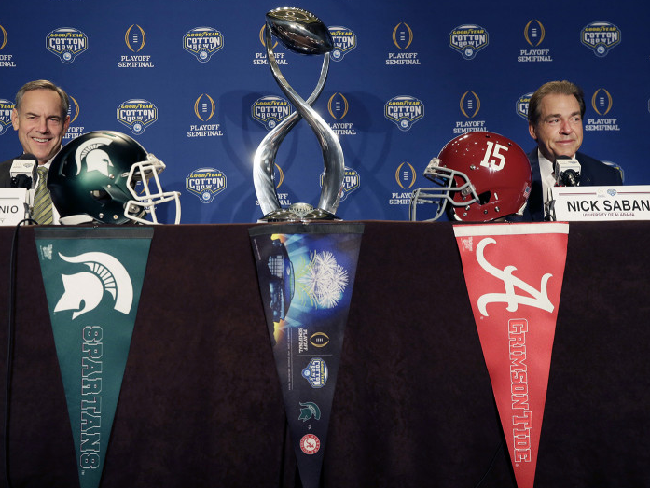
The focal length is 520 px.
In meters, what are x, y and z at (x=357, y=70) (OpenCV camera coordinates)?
(0.19, -1.00, 3.00)

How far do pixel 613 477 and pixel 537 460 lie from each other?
0.66 ft

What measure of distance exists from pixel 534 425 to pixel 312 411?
580 mm

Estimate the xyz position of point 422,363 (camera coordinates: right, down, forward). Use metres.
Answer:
(0.26, 0.31, 1.37)

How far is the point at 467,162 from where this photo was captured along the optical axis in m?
1.80

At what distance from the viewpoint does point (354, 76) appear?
3.00 meters

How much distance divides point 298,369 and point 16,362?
0.73 m

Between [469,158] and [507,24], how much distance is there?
65.9 inches

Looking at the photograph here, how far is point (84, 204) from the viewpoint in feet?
5.37

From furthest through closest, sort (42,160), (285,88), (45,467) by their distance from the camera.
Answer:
(42,160), (285,88), (45,467)

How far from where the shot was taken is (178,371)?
1.34m

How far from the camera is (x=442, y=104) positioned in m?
3.02

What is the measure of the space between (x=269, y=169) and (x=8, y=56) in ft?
6.22

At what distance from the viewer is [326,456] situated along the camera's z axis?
1328mm

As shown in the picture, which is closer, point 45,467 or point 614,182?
point 45,467

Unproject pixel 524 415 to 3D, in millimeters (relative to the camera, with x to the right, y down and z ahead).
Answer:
(519, 447, 1361)

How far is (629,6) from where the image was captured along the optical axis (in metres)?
3.05

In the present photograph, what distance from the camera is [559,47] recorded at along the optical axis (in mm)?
3036

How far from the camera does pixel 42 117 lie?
2.71 m

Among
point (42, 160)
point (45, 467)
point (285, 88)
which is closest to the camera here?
point (45, 467)

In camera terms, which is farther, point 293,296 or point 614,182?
point 614,182

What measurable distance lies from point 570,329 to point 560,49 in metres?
2.24

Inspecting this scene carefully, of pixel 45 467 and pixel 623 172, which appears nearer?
pixel 45 467
